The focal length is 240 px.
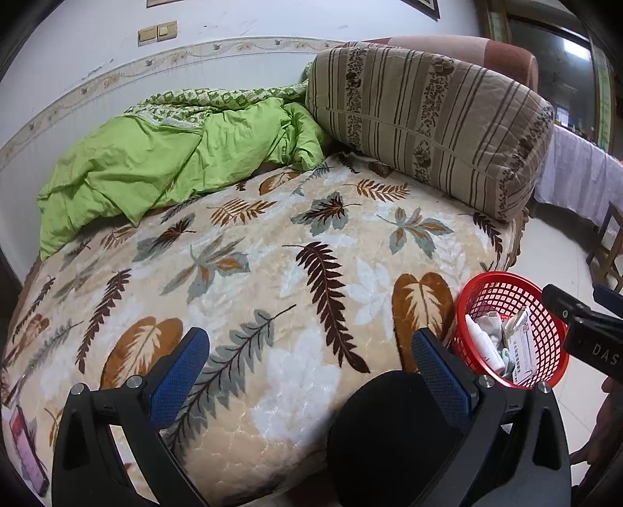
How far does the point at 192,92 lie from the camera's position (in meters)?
0.650

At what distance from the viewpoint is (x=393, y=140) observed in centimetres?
58.0

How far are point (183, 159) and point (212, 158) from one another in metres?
0.090

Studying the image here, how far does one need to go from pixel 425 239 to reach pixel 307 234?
0.210 m

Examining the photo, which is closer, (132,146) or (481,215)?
(481,215)

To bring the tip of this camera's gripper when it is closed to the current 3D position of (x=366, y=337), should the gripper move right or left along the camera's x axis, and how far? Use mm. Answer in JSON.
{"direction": "right", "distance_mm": 63}

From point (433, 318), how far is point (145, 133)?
844 millimetres

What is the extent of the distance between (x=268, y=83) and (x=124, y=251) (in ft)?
3.045

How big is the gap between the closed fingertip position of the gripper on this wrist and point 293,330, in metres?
0.142

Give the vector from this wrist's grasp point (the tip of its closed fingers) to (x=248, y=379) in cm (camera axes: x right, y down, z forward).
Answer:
(-6.4, 8.7, 8.7)

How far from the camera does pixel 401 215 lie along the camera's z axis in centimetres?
45.3

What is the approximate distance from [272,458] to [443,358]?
7.47 inches

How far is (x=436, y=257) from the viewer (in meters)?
0.346

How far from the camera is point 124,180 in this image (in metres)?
0.478

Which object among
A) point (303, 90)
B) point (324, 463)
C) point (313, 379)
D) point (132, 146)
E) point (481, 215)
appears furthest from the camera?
point (303, 90)

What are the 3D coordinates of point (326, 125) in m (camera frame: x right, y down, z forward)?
(0.053, -0.467, 0.738)

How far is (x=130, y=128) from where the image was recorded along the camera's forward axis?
495mm

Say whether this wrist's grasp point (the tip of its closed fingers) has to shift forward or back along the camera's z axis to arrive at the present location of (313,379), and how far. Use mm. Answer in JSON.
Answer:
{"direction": "forward", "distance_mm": 91}

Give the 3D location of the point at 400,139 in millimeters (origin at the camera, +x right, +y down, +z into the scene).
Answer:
(241, -327, 558)

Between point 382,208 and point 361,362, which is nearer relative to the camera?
point 361,362

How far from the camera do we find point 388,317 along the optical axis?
27.1cm

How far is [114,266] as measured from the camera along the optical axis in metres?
0.381

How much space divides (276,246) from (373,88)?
1.713 feet

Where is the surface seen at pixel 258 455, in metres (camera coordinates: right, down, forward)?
(-0.048, 0.181, 0.164)

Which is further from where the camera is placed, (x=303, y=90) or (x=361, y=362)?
(x=303, y=90)

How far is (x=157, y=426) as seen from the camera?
0.052m

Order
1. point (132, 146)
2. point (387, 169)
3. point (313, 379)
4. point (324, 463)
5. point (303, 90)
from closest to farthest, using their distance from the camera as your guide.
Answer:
point (324, 463) < point (313, 379) < point (132, 146) < point (387, 169) < point (303, 90)
